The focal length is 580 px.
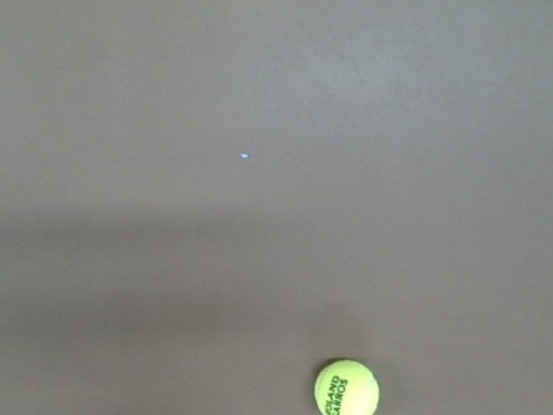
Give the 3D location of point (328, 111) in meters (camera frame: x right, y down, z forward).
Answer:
(0.053, -0.098, 0.601)

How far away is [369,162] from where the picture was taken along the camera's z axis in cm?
60.8

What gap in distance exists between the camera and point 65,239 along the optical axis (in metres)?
0.615

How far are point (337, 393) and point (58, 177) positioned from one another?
0.371 m

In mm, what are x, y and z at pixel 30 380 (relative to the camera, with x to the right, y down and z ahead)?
(-283, 198, 636)

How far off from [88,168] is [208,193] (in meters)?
0.130

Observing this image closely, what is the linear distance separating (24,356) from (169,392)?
170 millimetres

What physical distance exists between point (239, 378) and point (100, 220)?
0.235 m

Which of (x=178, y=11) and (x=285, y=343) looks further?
(x=285, y=343)

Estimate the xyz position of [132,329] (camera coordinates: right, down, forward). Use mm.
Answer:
(-161, 137, 630)

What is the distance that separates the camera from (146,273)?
2.039ft

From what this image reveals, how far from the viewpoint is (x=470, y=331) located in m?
0.635

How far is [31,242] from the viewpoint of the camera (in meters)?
0.616

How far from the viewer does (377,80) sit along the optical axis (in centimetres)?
59.7

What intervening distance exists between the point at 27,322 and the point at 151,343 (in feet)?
0.465

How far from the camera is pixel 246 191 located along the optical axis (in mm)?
611

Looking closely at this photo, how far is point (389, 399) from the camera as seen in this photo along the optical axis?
0.644 metres

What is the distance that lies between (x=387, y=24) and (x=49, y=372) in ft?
1.727

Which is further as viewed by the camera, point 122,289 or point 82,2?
point 122,289

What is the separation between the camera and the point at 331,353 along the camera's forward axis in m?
0.636
